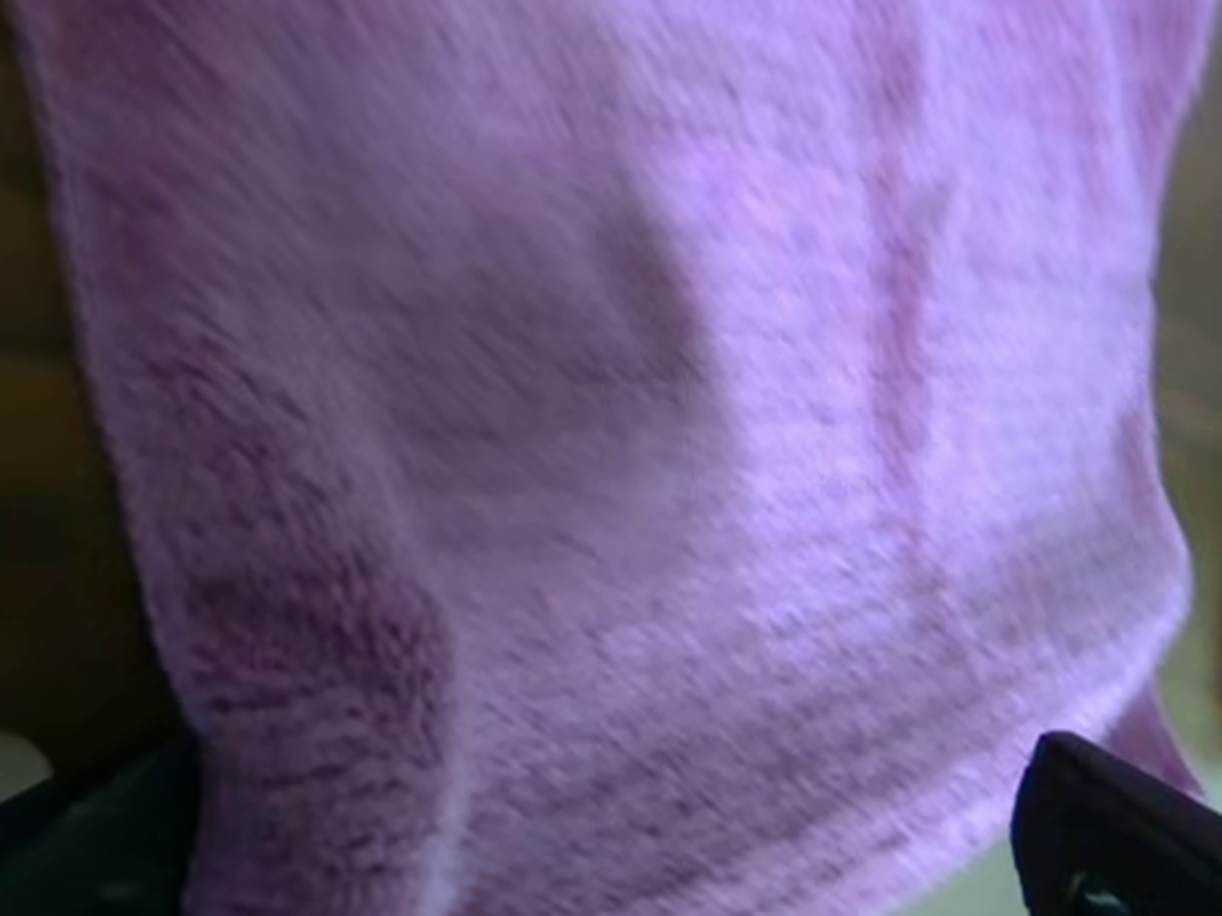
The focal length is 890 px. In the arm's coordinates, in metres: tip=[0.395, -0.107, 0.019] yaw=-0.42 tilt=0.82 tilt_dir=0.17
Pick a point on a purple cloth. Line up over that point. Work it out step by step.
Purple cloth: pixel (616, 310)
Spot straight below the gripper: (469, 721)
Gap right in the picture ≈ 0.026 m
Gap up in the picture ≈ 0.054 m
Picture right, in the arm's axes = (cos(yaw), sin(yaw)) = (cos(-0.42), sin(-0.42)) = (0.913, -0.408)
Picture up, in the arm's axes = (-sin(yaw), cos(yaw)) = (0.408, 0.913)
Move = gap right * picture right + gap up * picture up = 0.026 * (0.913, -0.408) + 0.054 * (0.408, 0.913) = (0.046, 0.039) m
Target = tip + move = (0.395, -0.107) + (0.046, 0.039) = (0.441, -0.068) m
Distance to move = sqrt(0.046^2 + 0.039^2) = 0.060 m
Lined up before the move (within 0.02 m)? 0.060 >= 0.02, so no
